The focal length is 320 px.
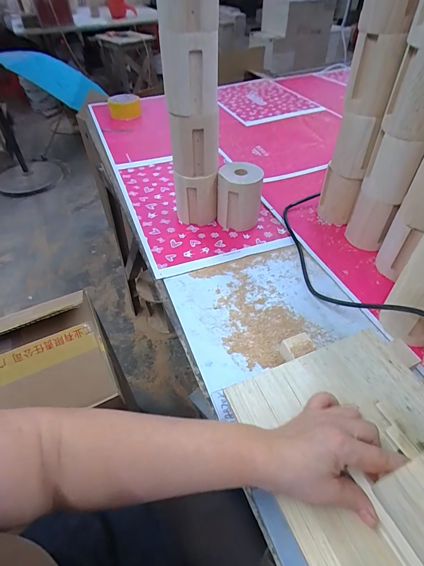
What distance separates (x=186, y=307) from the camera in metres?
0.487

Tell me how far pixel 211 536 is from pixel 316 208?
586 mm

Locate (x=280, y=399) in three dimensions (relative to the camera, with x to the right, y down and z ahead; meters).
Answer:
(0.075, 0.129, 0.357)

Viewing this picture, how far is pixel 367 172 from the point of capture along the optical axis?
52.7 cm

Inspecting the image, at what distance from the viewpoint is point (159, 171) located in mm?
793

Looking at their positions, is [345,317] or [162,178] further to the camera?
[162,178]

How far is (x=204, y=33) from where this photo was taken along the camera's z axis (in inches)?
17.33

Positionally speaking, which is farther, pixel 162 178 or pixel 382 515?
pixel 162 178

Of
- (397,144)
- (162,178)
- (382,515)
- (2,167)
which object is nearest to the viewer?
(382,515)

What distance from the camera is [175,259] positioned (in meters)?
0.553

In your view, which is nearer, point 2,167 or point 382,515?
point 382,515

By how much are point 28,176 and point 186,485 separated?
236.9 centimetres

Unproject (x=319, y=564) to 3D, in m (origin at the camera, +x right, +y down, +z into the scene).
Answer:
(0.087, 0.227, 0.261)

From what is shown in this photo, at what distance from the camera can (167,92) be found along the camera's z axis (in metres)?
0.540

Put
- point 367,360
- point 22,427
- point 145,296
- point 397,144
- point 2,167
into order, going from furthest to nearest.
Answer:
point 2,167 > point 145,296 > point 397,144 > point 367,360 > point 22,427

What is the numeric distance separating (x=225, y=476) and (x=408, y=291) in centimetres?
31.2

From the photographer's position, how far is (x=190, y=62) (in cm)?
46.2

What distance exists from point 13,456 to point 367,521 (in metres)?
0.281

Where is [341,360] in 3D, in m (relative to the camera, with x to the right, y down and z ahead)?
(0.156, 0.093, 0.390)

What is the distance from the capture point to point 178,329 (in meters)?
0.508

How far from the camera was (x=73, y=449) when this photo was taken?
0.819 feet

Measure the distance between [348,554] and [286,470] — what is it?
8.5 centimetres

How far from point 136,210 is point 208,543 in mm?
565
